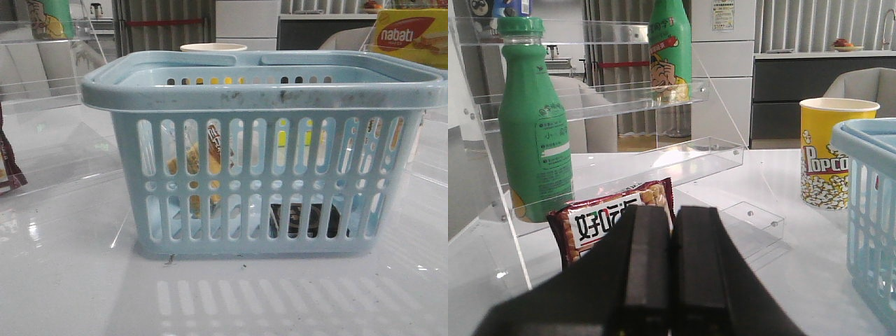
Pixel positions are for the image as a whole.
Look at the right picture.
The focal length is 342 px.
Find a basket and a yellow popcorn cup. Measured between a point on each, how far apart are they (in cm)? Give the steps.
Basket: at (872, 210), depth ≈ 34.7 cm
Yellow popcorn cup: at (833, 157), depth ≈ 55.8 cm
Difference across the image ≈ 7.8 cm
Depth difference = 55.8 - 34.7 = 21.1 cm
Straight-line distance = sqrt(difference across the image^2 + depth difference^2) = sqrt(7.8^2 + 21.1^2) = 22.5 cm
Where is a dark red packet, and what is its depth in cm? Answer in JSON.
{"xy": [605, 217], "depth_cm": 35.0}
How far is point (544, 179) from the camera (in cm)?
35.2
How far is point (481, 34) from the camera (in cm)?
42.7
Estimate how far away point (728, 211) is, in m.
0.600
